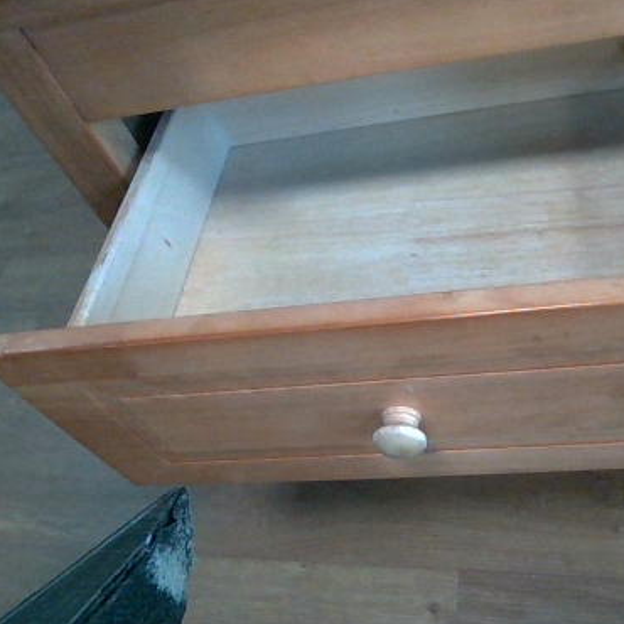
- Looking at the fingertips, which is closer: the drawer near (521, 248) or the round pale knob? Answer in JSON.
- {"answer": "round pale knob"}
